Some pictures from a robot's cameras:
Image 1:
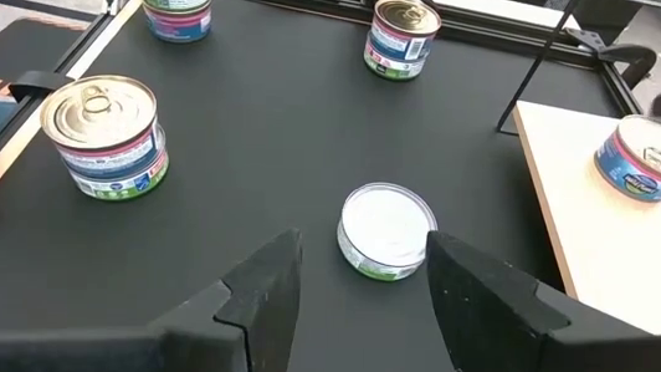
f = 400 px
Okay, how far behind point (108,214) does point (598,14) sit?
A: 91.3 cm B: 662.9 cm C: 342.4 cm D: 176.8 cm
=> D
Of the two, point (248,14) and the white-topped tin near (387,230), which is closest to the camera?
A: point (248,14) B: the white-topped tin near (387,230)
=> B
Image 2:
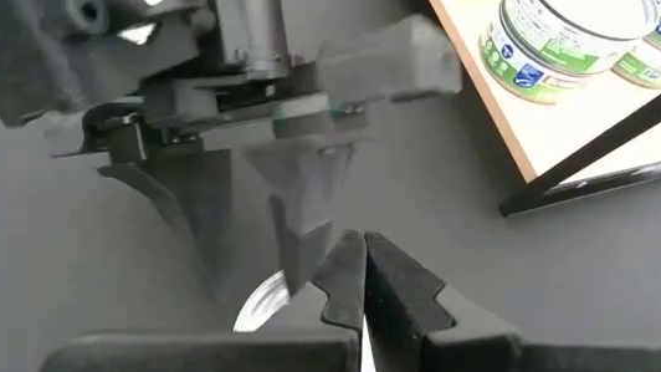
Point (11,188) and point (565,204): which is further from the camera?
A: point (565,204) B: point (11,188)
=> A
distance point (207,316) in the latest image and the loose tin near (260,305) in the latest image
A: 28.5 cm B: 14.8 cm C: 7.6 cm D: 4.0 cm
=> D
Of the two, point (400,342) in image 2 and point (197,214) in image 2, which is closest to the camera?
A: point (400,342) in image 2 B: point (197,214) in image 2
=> A
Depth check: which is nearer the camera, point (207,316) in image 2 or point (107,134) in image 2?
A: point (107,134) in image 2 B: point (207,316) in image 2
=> A
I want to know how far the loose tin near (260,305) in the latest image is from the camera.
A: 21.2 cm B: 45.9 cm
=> A
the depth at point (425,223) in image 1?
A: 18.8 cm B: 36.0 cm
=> B
